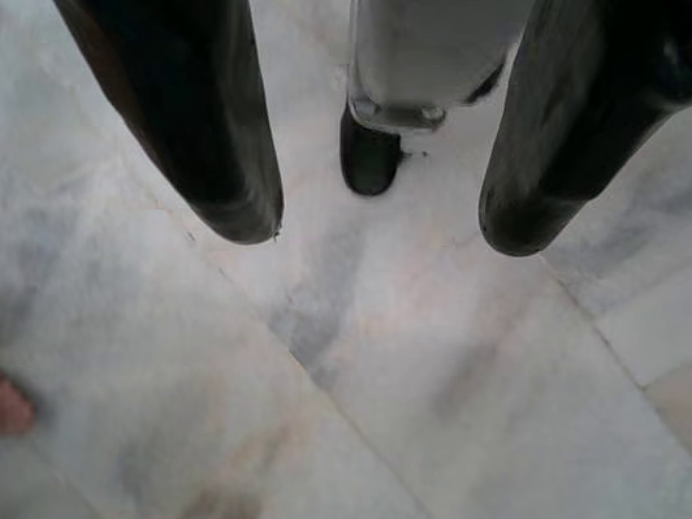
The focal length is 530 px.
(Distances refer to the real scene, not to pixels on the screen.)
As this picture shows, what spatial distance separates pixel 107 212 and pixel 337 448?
1.281 feet

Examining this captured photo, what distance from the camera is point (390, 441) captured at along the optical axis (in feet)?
2.082

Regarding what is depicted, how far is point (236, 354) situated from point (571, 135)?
1.974ft

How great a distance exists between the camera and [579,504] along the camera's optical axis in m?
0.637

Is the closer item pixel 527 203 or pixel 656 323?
pixel 527 203

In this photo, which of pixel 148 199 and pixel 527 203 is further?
pixel 148 199

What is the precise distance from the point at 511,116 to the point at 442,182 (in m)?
0.540

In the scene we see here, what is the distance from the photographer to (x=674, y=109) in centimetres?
5.9

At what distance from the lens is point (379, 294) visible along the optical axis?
62.7 centimetres

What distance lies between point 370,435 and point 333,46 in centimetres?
45.9

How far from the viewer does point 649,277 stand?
61.8cm

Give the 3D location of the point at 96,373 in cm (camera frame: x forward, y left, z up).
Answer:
(63.6, 29.4, -13.6)

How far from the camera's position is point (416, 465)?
63.6 cm

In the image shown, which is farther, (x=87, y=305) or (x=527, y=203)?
(x=87, y=305)

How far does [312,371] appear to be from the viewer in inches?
24.87

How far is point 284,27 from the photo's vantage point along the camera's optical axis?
0.609 metres

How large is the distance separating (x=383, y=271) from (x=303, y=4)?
318 mm

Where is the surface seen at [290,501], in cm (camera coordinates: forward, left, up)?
(63.7, 6.6, -29.3)

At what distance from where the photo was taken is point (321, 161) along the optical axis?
2.038 feet

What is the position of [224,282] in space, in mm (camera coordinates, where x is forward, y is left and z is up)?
(629, 143, -28)

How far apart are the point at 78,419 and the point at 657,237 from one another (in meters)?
0.727
